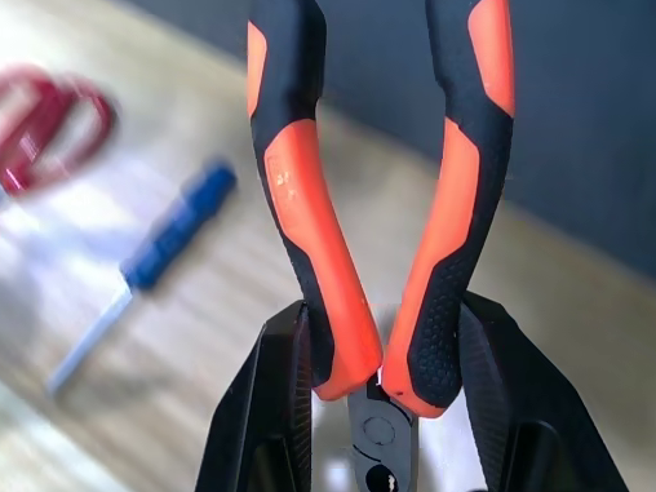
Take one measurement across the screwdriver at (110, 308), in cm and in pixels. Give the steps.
True span ~ 15.6 cm
Endpoints: (45, 386), (229, 168)
Span in pixels = sqrt((229 - 45)**2 + (386 - 168)**2) = 285 px
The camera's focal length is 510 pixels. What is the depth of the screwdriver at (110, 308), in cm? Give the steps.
Distance = focal length * true span / span in pixels = 510 * 15.6 / 285 = 27.9 cm
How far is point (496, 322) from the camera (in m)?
0.104
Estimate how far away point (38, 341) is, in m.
0.270
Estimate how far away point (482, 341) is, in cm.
10.0
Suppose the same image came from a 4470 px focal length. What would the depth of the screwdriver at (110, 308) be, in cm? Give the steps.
Distance = focal length * true span / span in pixels = 4470 * 15.6 / 285 = 244.7 cm
